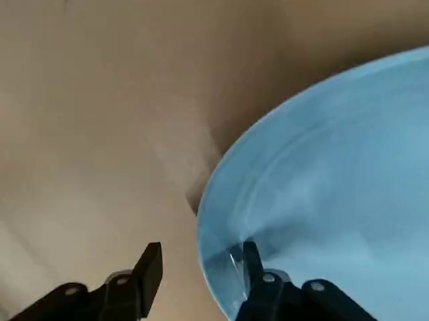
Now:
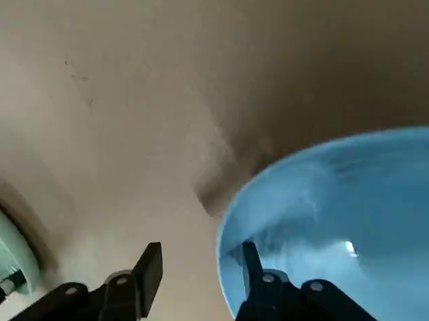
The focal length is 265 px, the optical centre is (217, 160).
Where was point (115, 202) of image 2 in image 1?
[19, 182]
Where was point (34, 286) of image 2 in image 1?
out of view
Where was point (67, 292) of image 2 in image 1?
on the gripper
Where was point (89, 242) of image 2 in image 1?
[3, 223]
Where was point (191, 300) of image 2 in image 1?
[92, 269]
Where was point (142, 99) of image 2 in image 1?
[24, 90]
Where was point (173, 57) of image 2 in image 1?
[40, 58]
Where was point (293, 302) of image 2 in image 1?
on the gripper
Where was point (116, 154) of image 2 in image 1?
[12, 138]
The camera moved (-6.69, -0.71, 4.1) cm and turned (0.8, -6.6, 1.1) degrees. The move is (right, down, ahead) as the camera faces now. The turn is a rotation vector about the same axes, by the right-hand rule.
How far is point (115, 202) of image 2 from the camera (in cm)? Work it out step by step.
In image 1: (19, 182)
Lens distortion: small
With the camera's turn undone = (19, 182) rotated by (-0.8, 6.6, -1.1) degrees = (63, 187)
Parallax in x = 63 − 115 = -52 px
Pixels from centre = 63 − 217 = -154 px
Depth = (focal length × move right − pixels from centre × move ahead) / parallax = (265 × (-6.69) − (-154) × 4.1) / (-52) = (-1772.85 − (-631.4)) / (-52) = -1141.45 / (-52) = 22.0 cm
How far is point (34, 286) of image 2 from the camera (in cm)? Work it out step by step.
In image 1: out of view, so can't triangulate
Depth by eye ≈ 35.7 cm
